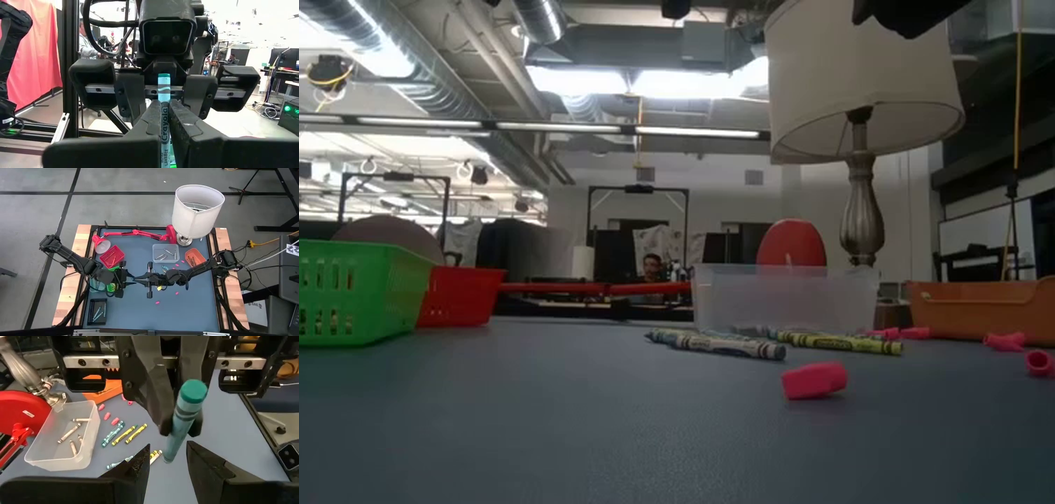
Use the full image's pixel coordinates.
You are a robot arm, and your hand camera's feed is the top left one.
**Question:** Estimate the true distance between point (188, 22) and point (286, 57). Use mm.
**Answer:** 3949 mm

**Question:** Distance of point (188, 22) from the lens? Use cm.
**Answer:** 12.6 cm

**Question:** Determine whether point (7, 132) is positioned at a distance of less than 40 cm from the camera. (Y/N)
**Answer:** N

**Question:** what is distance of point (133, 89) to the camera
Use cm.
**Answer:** 14.0 cm

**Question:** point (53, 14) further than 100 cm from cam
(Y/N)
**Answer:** Y

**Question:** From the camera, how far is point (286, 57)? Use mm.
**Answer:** 2990 mm

